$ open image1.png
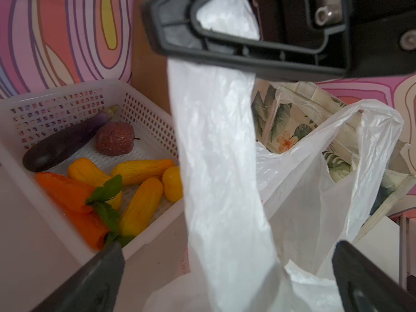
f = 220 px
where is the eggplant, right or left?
left
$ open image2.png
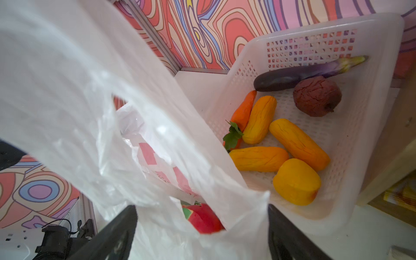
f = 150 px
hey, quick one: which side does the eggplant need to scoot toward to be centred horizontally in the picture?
left
